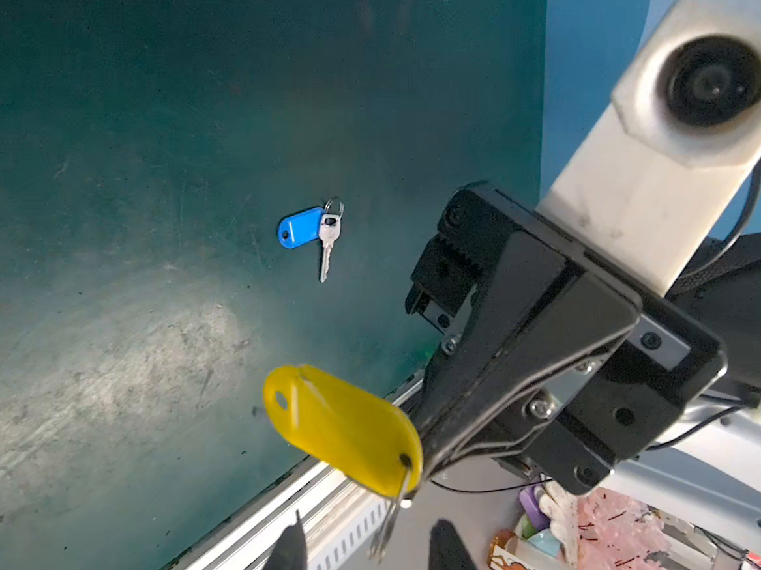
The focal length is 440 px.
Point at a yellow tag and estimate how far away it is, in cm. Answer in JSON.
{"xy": [334, 420], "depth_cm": 10.6}
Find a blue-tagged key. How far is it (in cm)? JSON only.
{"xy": [299, 227], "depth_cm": 33.5}
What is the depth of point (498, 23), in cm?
48.1
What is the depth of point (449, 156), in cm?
46.3
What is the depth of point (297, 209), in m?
0.333
